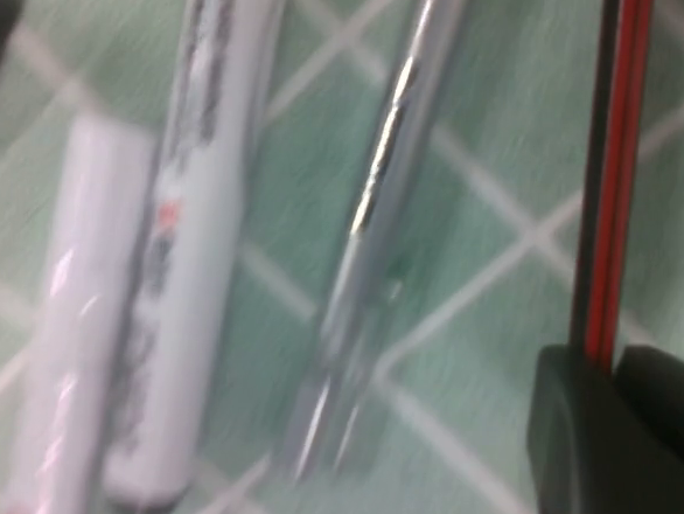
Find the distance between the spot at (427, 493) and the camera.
The depth of the spot at (427, 493) is 0.138 m.
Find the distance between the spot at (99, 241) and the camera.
The depth of the spot at (99, 241) is 0.113 m.
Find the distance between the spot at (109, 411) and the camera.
The depth of the spot at (109, 411) is 0.125 m.
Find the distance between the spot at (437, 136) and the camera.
The depth of the spot at (437, 136) is 0.118 m.
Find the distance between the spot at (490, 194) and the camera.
The depth of the spot at (490, 194) is 0.122 m.
